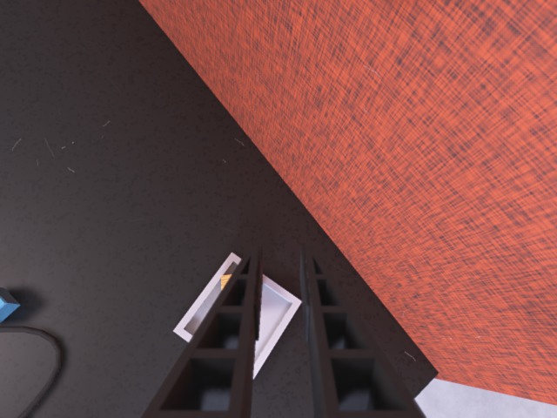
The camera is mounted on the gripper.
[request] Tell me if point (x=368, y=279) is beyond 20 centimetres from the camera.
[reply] Yes
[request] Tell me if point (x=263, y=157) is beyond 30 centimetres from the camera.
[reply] Yes
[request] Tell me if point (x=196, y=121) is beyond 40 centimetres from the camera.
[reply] Yes
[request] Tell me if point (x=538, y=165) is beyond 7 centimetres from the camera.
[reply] Yes
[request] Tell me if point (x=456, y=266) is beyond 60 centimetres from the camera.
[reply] No
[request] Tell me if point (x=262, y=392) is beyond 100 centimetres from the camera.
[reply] No
